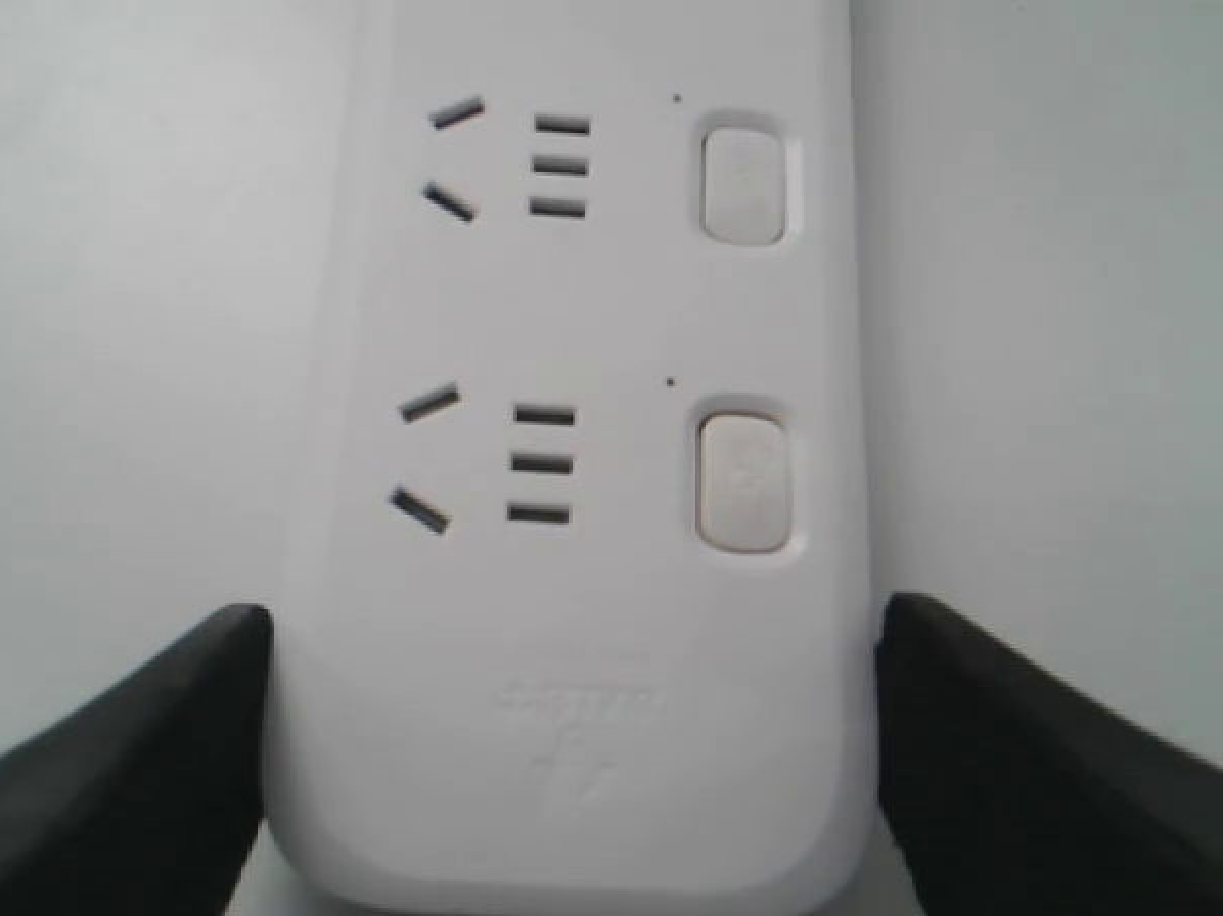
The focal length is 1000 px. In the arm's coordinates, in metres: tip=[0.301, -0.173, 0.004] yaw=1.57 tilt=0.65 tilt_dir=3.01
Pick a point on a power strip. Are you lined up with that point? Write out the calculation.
Power strip: pixel (569, 512)
Where the gripper would land if lowered straight down: (579, 713)
Error right in the image ≈ -0.003 m
Error up in the image ≈ 0.022 m
Image right, in the arm's axes = (cos(yaw), sin(yaw)) = (cos(1.57), sin(1.57)) = (0.001, 1.000)
Image up, in the arm's axes = (-sin(yaw), cos(yaw)) = (-1.000, 0.001)
Move = error right × image right + error up × image up = -0.003 × (0.001, 1.000) + 0.022 × (-1.000, 0.001) = (-0.022, -0.003) m
Goal = tip + move = (0.301, -0.173) + (-0.022, -0.003) = (0.279, -0.176) m
Length of the move = √((-0.022)² + (-0.003)²) = 0.022 m
Lined up (within 0.02 m)? 0.022 ≥ 0.02, so no
